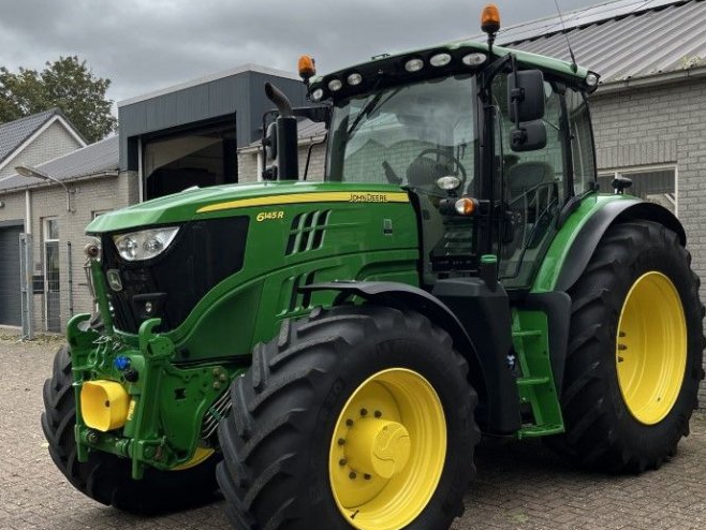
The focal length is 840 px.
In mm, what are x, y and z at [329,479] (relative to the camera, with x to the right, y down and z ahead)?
(-100, 923, 3606)

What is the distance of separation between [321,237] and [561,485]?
2.31m

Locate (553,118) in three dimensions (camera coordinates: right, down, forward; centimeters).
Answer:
(134, -98, 562)

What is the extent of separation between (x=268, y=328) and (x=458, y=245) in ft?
4.40

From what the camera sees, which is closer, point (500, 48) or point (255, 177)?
point (500, 48)

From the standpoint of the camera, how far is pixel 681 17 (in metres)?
10.4

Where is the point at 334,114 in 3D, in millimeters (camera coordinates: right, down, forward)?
(-126, -1010, 5649)

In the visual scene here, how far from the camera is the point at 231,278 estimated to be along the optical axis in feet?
13.7

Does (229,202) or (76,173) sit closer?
(229,202)

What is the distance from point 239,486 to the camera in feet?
11.4

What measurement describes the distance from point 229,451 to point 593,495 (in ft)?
8.47

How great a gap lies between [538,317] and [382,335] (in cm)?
156

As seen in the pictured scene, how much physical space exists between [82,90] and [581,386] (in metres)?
44.0

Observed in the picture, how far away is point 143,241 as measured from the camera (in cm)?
413

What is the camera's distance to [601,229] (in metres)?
5.36

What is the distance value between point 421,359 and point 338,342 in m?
0.49

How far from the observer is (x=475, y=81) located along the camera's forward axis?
4.97m

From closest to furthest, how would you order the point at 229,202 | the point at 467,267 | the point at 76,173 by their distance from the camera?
1. the point at 229,202
2. the point at 467,267
3. the point at 76,173

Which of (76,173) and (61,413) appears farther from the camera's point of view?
(76,173)

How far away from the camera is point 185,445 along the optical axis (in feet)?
13.3

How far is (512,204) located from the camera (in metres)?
5.16

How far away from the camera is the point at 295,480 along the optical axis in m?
3.44

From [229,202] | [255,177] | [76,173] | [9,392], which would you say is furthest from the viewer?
[76,173]
